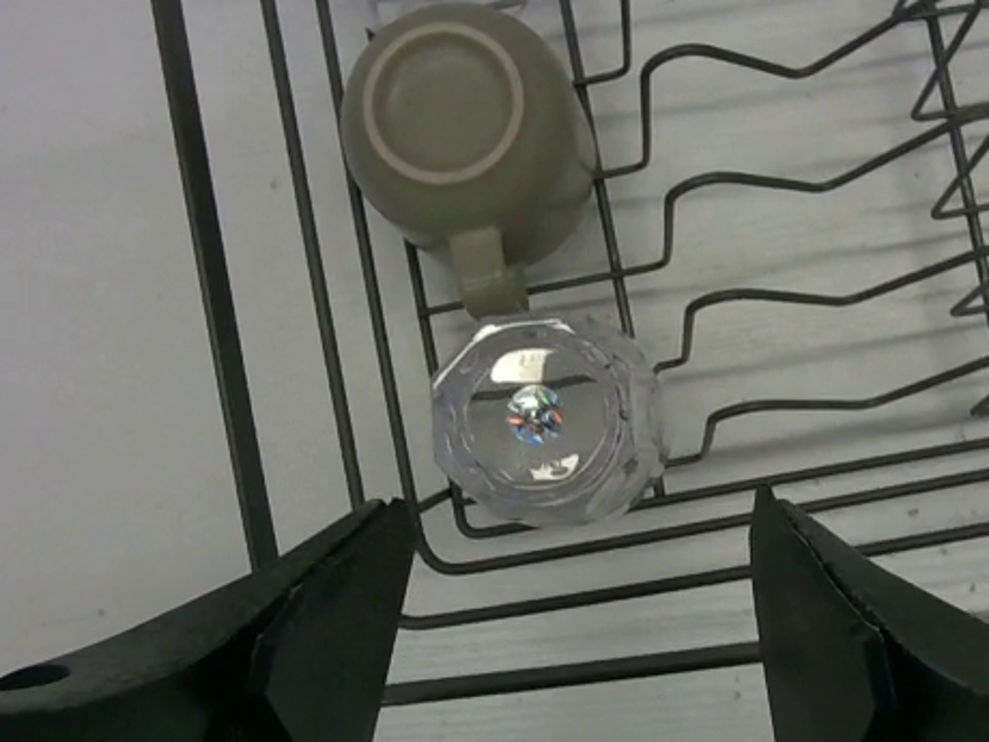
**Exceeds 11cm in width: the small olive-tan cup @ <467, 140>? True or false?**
False

